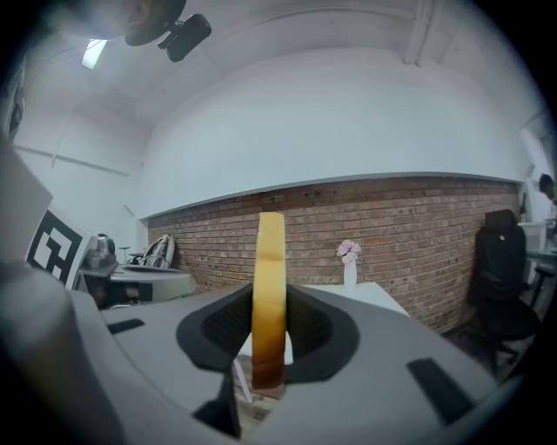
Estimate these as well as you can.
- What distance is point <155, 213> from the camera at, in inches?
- 46.9 inches.
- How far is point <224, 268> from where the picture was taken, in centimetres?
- 104.3 centimetres.
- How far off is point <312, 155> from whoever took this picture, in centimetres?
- 73.6 centimetres.
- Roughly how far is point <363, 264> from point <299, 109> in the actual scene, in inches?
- 45.8 inches.
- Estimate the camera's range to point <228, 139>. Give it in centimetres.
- 91.7 centimetres.
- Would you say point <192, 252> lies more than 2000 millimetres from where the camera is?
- No.
